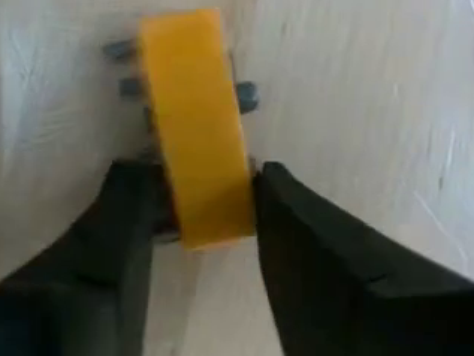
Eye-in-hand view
Q: check: width of the yellow block located at (187, 74) < 3.7 cm?
A: Yes.
Q: The yellow block located at (187, 74): how long (centimetres)? Tell me briefly.
A: 4.7 cm, roughly.
